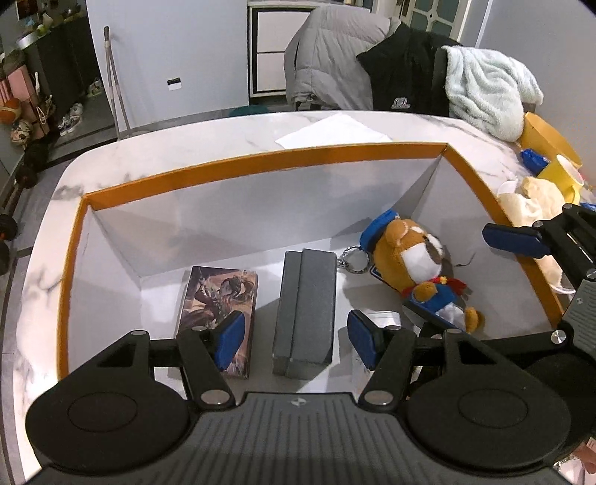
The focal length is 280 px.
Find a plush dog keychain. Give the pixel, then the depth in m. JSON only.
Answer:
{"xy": [417, 260], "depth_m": 0.202}

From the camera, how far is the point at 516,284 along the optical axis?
162mm

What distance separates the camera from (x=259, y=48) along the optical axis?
1.381m

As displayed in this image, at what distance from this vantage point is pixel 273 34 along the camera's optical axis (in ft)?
4.307

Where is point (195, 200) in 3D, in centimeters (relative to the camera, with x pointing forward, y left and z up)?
(18.5, 7.2, 3.4)

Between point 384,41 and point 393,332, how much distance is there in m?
0.795

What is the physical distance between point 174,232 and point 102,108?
2727 millimetres

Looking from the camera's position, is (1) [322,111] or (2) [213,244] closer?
(2) [213,244]

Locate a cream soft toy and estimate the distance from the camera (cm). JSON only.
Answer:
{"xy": [528, 201], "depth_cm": 24.8}

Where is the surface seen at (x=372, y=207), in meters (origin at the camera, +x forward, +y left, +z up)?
(0.254, -0.070, 0.040)

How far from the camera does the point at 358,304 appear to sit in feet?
0.796

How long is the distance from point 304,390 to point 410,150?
0.686ft

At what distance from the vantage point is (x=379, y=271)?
9.26 inches

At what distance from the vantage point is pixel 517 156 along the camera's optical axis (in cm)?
44.6

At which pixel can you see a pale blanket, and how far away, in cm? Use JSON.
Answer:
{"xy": [488, 93], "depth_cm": 45.1}

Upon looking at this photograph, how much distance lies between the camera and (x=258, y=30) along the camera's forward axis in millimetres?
1270

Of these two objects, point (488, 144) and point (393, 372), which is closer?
point (393, 372)

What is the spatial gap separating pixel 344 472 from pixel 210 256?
0.223 metres

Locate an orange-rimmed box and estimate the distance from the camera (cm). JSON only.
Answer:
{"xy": [260, 158], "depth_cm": 17.4}

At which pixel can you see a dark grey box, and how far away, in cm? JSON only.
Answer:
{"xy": [305, 309], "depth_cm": 16.0}

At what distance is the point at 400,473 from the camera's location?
36 mm

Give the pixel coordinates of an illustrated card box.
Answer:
[220, 309]

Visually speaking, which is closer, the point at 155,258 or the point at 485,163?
the point at 155,258
